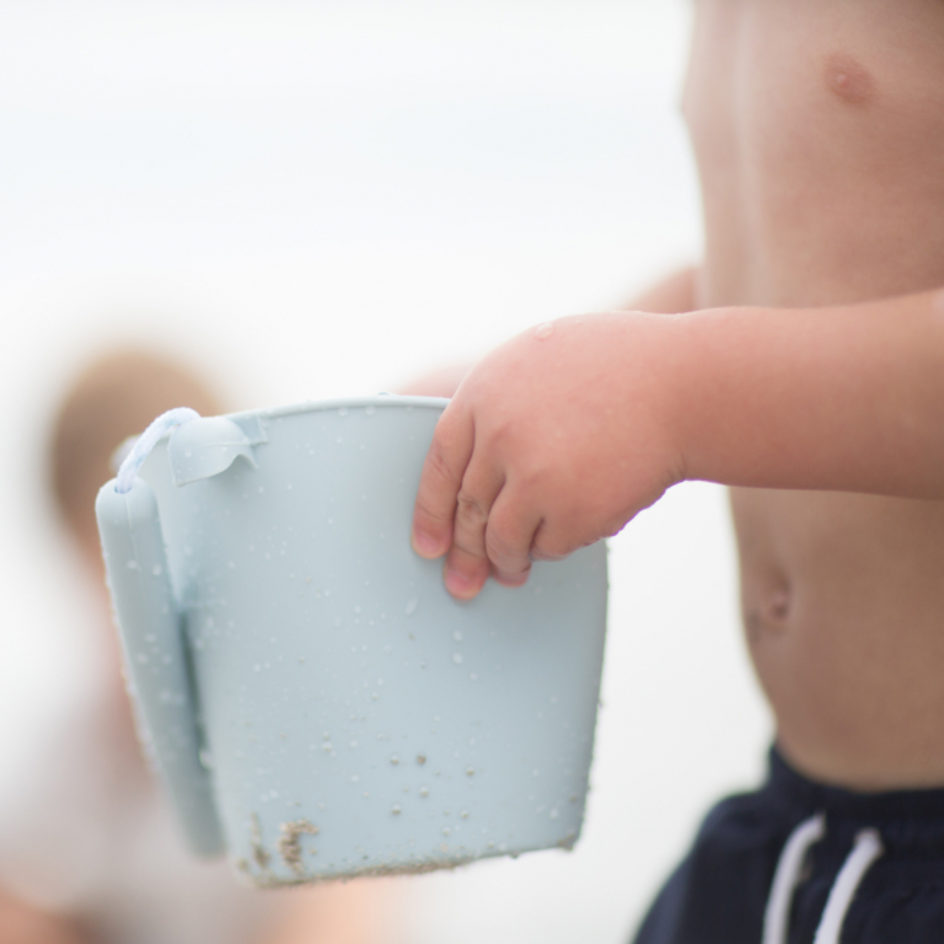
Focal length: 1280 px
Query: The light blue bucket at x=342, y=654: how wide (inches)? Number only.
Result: 6.4
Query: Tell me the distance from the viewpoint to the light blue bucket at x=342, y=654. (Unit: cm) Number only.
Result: 36.2
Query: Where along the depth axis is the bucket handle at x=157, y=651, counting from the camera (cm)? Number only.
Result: 36.9
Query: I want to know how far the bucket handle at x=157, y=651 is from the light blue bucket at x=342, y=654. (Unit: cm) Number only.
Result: 5.5
